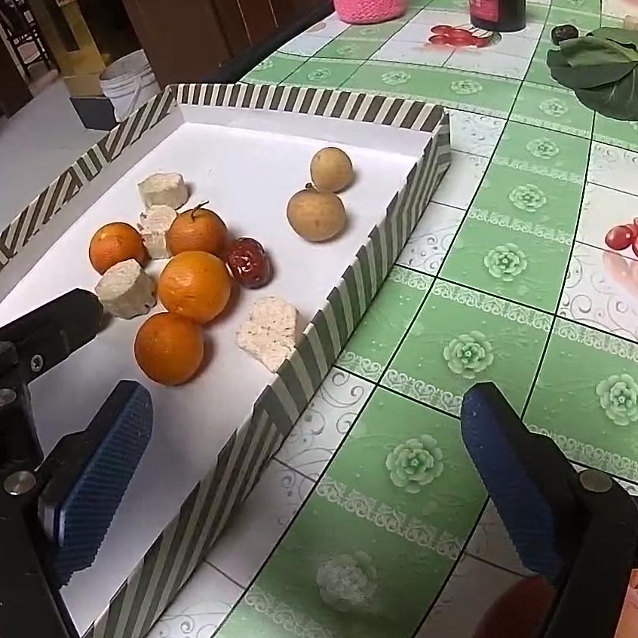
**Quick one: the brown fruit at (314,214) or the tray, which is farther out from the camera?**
the tray

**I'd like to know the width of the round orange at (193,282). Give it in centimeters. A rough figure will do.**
3 centimeters

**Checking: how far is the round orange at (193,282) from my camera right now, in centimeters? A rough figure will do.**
20 centimeters

